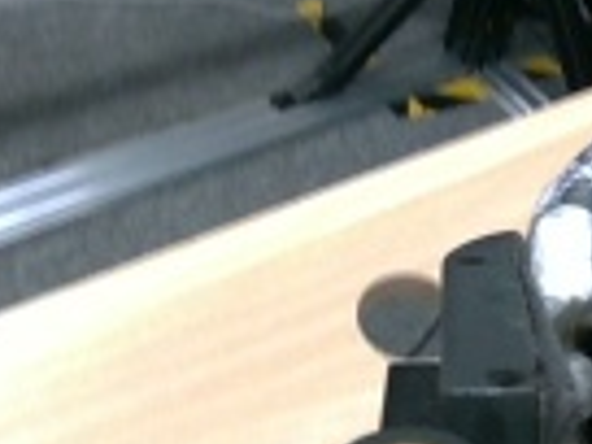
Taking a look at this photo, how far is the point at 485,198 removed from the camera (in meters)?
0.47

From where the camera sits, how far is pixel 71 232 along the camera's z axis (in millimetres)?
1259

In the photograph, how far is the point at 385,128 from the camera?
1.45 metres

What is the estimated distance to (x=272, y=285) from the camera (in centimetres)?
42.7

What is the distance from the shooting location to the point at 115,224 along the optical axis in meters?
1.28

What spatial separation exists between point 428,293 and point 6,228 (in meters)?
0.90

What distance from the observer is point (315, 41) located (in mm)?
1558

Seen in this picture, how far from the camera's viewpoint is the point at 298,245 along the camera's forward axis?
443mm

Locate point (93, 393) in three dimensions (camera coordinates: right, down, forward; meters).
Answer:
(-0.075, 0.067, 0.384)

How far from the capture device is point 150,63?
147.9 cm

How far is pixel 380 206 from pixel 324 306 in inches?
2.71

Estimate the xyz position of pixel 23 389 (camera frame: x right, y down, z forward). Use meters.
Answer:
(-0.101, 0.064, 0.385)

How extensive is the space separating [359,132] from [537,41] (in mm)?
403

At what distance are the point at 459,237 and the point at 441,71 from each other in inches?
44.14

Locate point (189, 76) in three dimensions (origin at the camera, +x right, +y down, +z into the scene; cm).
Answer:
(-15.0, -21.6, 147.0)

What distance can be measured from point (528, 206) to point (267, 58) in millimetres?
1085

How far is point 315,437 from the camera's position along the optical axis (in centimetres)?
37.6
